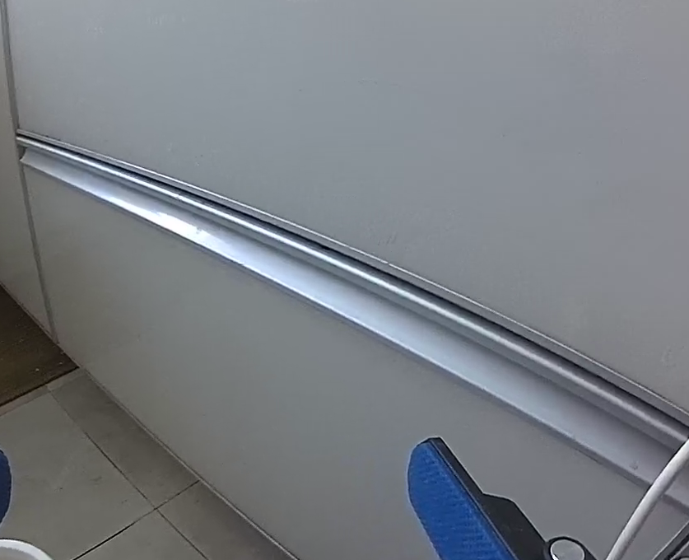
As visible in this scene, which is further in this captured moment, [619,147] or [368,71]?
[368,71]

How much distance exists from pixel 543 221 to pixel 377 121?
0.09 m

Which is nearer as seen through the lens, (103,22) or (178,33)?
(178,33)

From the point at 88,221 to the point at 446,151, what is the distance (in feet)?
1.26

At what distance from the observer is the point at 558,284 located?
8.47 inches

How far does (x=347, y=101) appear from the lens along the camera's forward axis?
0.812ft

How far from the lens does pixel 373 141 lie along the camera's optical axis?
0.25 meters

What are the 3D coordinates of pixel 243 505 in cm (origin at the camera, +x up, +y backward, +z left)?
(-22.6, -46.8, 9.3)

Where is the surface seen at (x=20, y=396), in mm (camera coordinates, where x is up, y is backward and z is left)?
(-184, -663, 501)

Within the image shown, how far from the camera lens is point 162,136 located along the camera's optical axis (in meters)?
0.34

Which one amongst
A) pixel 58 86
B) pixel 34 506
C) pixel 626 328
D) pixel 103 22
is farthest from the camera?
pixel 34 506

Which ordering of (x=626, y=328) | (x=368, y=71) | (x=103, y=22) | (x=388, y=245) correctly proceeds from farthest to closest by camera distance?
(x=103, y=22) → (x=388, y=245) → (x=368, y=71) → (x=626, y=328)

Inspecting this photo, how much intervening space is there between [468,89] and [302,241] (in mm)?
135

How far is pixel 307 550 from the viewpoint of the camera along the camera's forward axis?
41.9 cm

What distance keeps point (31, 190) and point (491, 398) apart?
1.859 feet

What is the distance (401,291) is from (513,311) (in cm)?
6.1

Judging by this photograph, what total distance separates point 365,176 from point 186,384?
28.7 centimetres

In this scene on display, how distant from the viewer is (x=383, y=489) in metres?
0.33

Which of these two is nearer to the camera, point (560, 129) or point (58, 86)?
point (560, 129)

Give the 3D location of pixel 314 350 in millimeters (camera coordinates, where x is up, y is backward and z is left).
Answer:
(-45, -323, 19)

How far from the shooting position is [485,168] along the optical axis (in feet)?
0.72

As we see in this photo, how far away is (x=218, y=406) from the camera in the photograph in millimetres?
424

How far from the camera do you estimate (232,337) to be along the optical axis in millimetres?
373
